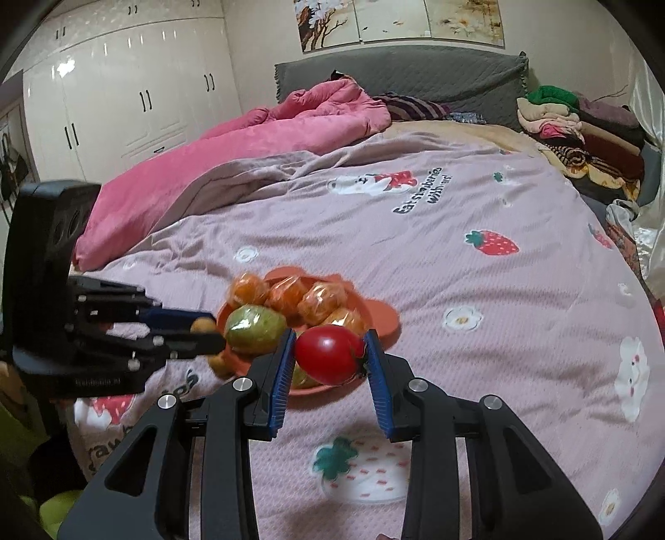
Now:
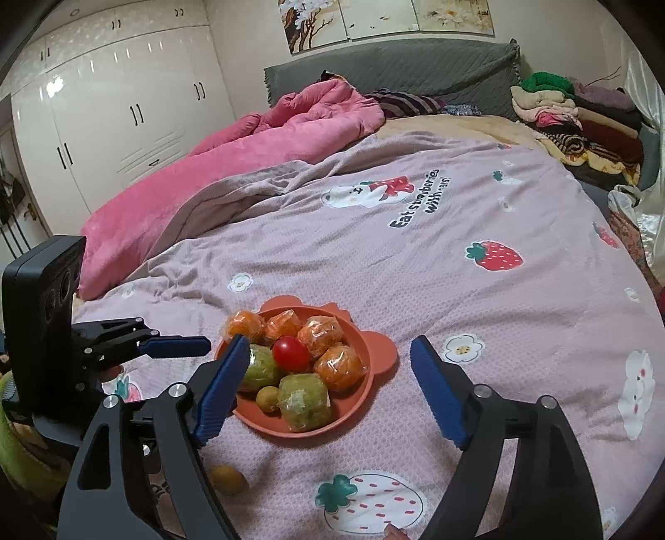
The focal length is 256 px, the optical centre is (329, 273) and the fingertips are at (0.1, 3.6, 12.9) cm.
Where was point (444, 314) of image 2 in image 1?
[444, 288]
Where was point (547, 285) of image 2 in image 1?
[541, 271]
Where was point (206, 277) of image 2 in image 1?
[212, 248]
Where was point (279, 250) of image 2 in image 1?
[286, 227]
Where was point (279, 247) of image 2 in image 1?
[286, 224]
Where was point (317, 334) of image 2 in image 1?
[322, 297]
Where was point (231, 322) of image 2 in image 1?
[236, 284]
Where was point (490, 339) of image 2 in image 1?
[488, 312]
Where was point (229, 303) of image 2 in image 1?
[233, 271]
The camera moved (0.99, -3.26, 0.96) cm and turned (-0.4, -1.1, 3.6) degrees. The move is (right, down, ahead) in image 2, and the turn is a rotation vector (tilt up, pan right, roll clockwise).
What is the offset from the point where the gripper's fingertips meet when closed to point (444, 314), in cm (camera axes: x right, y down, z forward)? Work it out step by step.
Match in image 1: (444, 288)
Lens distortion: too large to triangulate
Depth by eye ≈ 22.0 cm
Right of the camera ≈ 10.8 cm
Down from the camera ≈ 3.8 cm
From the fingertips = (right, down, depth) - fingertips = (10.8, 3.8, 22.0) - (0.1, 3.6, 12.9) = (10.7, 0.2, 9.1) cm
Would closing now pinch that exact spot? no
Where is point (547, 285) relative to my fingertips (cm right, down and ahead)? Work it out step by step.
Match in image 1: (541, 271)
Lens distortion: too large to triangulate
Depth by eye ≈ 20.3 cm
Right of the camera ≈ 23.8 cm
Down from the camera ≈ 1.3 cm
From the fingertips = (right, down, depth) - fingertips = (23.8, 1.3, 20.3) - (0.1, 3.6, 12.9) = (23.7, -2.3, 7.4) cm
Would closing now pinch that exact spot? no
